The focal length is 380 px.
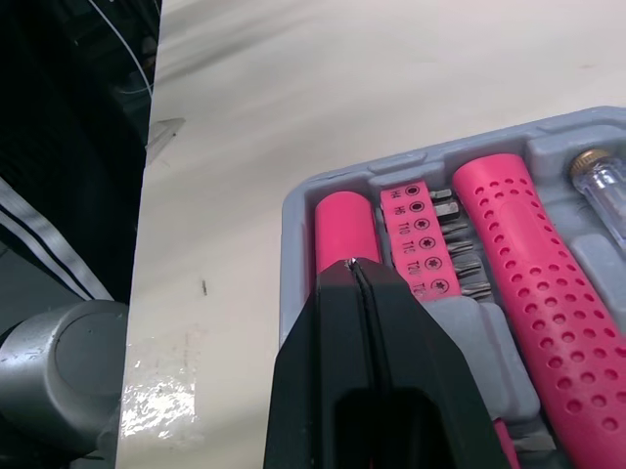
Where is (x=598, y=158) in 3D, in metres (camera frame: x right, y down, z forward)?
(0.089, -0.026, 0.119)

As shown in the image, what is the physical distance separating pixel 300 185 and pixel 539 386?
9.7cm

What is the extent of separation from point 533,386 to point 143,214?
173mm

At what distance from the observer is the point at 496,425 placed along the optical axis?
0.088m

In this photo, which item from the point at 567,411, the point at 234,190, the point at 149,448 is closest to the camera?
the point at 567,411

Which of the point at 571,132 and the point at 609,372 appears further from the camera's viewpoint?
the point at 571,132

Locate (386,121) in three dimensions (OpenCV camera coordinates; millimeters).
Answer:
(33, -55, 179)

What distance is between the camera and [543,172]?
0.130m

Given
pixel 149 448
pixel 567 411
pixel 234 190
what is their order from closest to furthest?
pixel 567 411, pixel 149 448, pixel 234 190

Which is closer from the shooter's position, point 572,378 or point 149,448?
point 572,378

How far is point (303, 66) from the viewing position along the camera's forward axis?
23.7cm

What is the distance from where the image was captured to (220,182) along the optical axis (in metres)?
0.185

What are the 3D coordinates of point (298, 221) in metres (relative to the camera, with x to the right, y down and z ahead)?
(-0.006, -0.006, 0.134)

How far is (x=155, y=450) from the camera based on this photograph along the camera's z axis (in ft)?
0.369

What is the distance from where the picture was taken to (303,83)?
0.732 feet

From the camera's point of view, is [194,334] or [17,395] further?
[17,395]

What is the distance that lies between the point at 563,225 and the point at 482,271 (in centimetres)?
3.5

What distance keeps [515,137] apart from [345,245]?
0.072 meters

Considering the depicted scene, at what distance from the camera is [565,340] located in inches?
3.76

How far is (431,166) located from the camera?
0.136 meters

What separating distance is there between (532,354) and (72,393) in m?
0.257

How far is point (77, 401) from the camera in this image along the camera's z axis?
0.772ft

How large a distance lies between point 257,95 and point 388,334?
0.199 m
